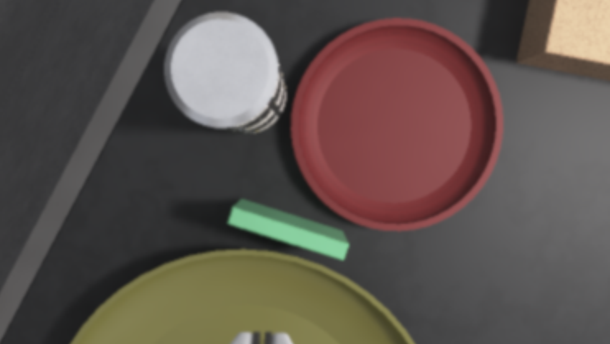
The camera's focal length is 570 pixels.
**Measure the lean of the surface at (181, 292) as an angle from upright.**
66 degrees.

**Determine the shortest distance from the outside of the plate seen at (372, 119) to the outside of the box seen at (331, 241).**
1.0 cm.

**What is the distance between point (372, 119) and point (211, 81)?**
16.0 cm.

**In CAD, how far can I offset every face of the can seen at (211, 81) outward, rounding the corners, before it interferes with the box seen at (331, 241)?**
4.5 cm.

